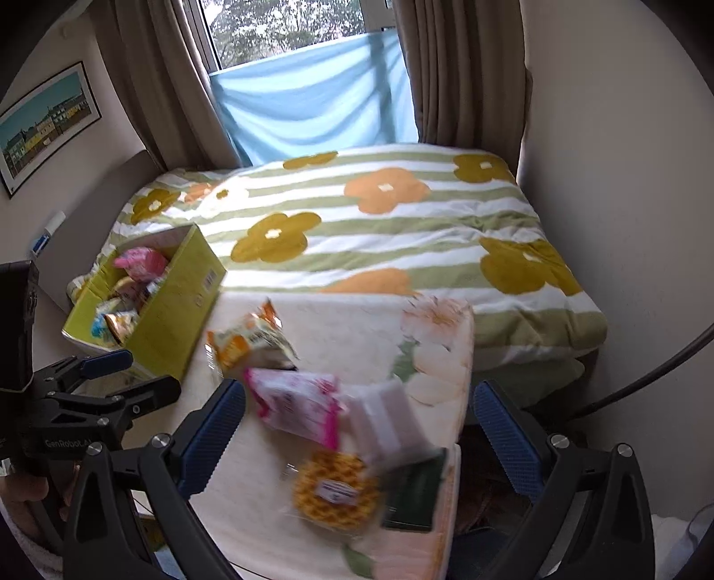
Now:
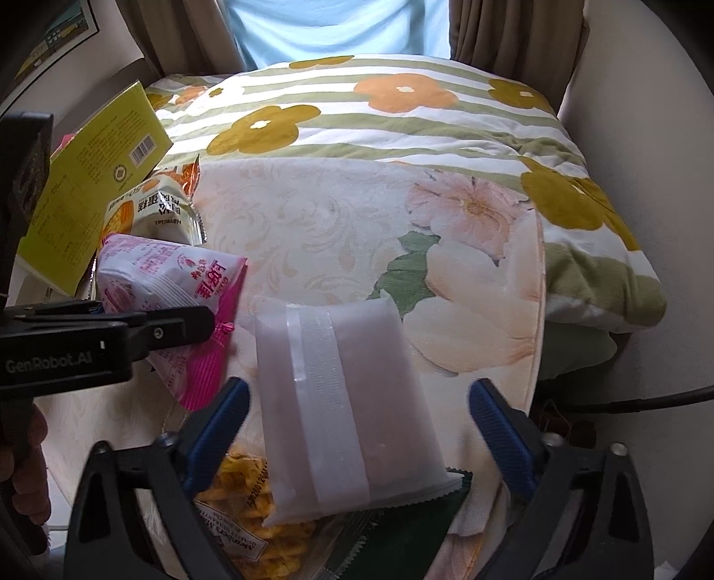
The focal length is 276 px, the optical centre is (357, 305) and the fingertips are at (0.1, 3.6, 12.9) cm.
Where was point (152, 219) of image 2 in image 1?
[263, 348]
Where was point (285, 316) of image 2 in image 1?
[357, 392]
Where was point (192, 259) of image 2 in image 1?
[311, 380]
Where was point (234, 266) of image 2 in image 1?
[332, 380]
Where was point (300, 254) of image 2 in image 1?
[350, 360]
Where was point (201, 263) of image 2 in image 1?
[317, 381]
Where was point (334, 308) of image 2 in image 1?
[377, 386]
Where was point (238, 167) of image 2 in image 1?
[295, 302]
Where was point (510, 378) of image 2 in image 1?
[456, 403]
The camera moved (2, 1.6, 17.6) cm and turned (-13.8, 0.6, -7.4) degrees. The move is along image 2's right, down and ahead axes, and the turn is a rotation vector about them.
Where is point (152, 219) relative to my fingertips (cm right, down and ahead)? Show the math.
Match in image 1: (263, 348)
Lens distortion: too large to triangulate
Depth ≈ 13.9 cm
Right of the camera ≈ -13.7 cm
Down from the camera ≈ -5.7 cm
Offset = (right, down, depth) − fingertips = (-13.7, -5.7, 13.9) − (0.1, 3.6, 12.9) = (-13.8, -9.3, 1.0) cm
Between the fingers? no
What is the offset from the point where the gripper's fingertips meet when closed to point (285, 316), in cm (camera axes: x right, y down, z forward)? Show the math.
Match in image 1: (357, 392)
Lens distortion: small
With the camera's turn undone = (357, 392) rotated by (13.8, -0.6, 7.4) degrees = (348, 322)
Parallax in x = 348 − 285 = 63 px
Pixels from centre = 348 − 357 = -9 px
Depth = (focal length × move right − pixels from centre × move ahead) ÷ parallax = (276 × 2 − (-9) × 17.6) ÷ 63 = (552 − (-158.4)) ÷ 63 = 710.4 ÷ 63 = 11.3 cm
Right of the camera = (x − centre x) × depth ÷ focal length = (285 − 357) × 11.3 ÷ 276 = -2.9 cm
Down from the camera = (y − centre y) × depth ÷ focal length = (316 − 305) × 11.3 ÷ 276 = 0.5 cm
Offset = (right, down, depth) − fingertips = (-2.9, 0.5, 11.3) − (0.1, 3.6, 12.9) = (-3.0, -3.1, -1.6) cm
Between the fingers? no
